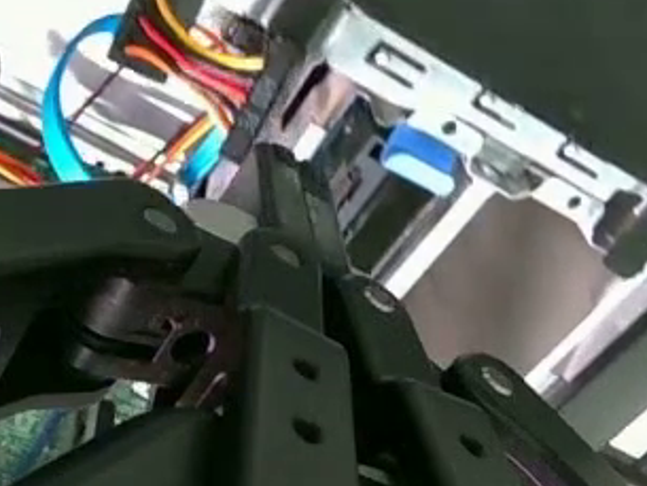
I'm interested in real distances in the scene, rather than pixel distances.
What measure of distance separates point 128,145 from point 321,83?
16.3 centimetres

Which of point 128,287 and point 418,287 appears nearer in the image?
point 128,287

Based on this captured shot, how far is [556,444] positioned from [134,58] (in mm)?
119

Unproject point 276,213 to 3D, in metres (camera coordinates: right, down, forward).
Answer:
(-0.008, -0.005, 0.142)

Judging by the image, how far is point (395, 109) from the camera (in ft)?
0.61

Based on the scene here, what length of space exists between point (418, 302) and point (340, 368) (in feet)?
0.79

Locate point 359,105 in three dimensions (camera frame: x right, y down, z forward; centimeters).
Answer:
(0.8, -3.2, 19.7)

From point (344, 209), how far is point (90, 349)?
10.3 cm

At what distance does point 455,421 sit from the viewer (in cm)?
10.1

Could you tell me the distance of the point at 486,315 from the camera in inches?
11.29

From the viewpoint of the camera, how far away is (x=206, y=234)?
12.2 cm

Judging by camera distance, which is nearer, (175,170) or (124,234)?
(124,234)

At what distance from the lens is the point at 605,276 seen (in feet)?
0.77

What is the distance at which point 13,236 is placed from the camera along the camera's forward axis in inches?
3.60

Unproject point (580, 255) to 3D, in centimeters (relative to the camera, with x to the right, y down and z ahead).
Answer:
(7.3, 0.4, 25.1)

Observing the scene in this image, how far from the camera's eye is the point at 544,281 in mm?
264

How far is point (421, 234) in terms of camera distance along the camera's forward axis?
207 millimetres

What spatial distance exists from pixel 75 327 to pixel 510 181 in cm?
11.9

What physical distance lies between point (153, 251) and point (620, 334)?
0.447ft

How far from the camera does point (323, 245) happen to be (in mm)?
141

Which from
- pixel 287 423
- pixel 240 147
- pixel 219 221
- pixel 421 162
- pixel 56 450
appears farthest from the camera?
pixel 56 450

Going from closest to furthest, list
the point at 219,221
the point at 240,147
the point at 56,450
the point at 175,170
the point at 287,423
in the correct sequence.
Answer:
the point at 287,423 < the point at 219,221 < the point at 240,147 < the point at 175,170 < the point at 56,450

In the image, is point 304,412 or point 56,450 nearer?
point 304,412
